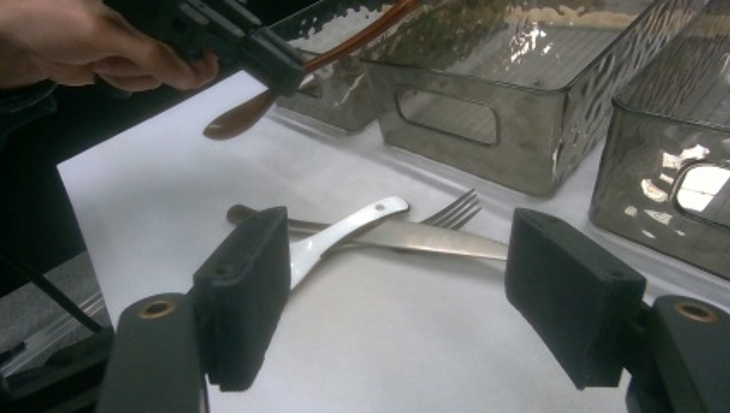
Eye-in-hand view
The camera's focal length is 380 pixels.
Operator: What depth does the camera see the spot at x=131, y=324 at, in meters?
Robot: Somewhere near 0.062 m.
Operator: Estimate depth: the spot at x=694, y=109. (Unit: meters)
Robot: 0.261 m, roughly.
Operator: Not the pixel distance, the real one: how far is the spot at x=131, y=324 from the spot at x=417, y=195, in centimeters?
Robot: Somewhere around 22.3 cm.
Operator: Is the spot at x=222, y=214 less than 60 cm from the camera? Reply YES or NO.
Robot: YES
